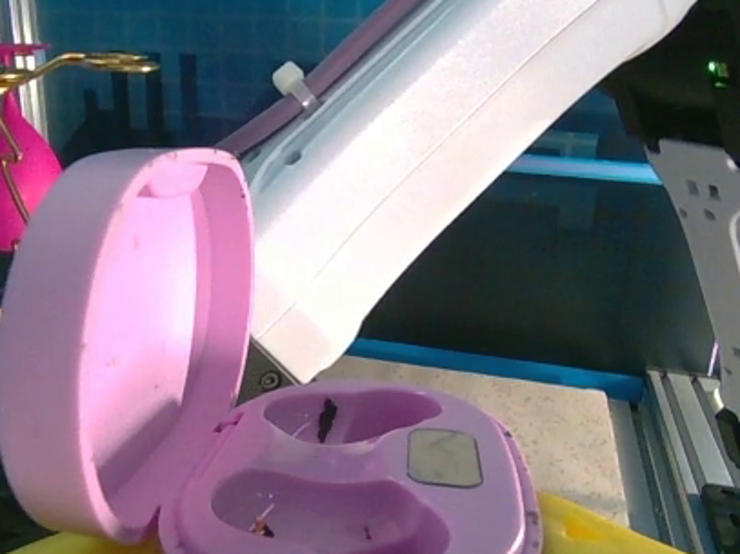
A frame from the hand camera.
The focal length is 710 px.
For this image, is the spot at <324, 142> less than 300 millimeters away from the camera? Answer: Yep
Which of the two, the spot at <484, 425> or the spot at <357, 367>, is further from the camera? Answer: The spot at <357, 367>
Along the viewing direction, how far away is the spot at <540, 178>? Answer: 719 millimeters
Distance between the spot at <540, 178> and the spot at <362, 416> please Answer: 653 millimeters
Estimate depth: the spot at <362, 416>. Answer: 101 millimeters
